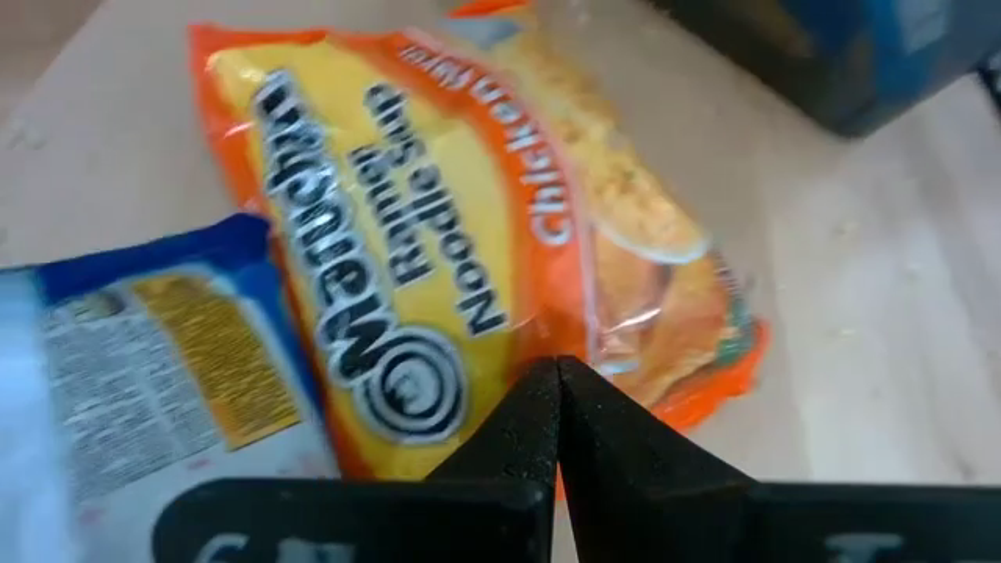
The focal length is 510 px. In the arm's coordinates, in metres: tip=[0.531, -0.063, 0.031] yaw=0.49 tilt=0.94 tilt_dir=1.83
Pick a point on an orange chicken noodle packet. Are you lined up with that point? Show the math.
Orange chicken noodle packet: at (488, 243)
Going straight down, the gripper lands at: (511, 415)
Error right in the image ~ -0.018 m
Error up in the image ~ 0.021 m
Image right, in the arm's axes = (cos(yaw), sin(yaw)) = (cos(0.49), sin(0.49)) = (0.882, 0.471)
Image up, in the arm's axes = (-sin(yaw), cos(yaw)) = (-0.471, 0.882)
Move = error right * image right + error up * image up = -0.018 * (0.882, 0.471) + 0.021 * (-0.471, 0.882) = (-0.026, 0.010) m
Target = tip + move = (0.531, -0.063) + (-0.026, 0.010) = (0.505, -0.053) m
Distance to move = sqrt((-0.026)**2 + 0.010**2) = 0.028 m
Lined up (within 0.02 m)? 0.028 >= 0.02, so no
